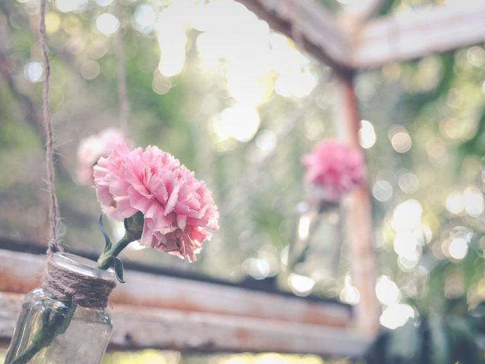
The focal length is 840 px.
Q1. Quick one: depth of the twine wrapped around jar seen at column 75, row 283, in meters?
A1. 0.444

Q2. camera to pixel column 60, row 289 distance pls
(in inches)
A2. 17.5

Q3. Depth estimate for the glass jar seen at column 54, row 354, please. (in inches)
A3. 17.6

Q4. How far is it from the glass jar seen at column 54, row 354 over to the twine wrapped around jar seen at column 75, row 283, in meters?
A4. 0.040

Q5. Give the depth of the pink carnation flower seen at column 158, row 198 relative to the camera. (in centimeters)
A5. 42.9

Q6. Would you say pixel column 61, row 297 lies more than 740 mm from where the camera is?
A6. Nope.

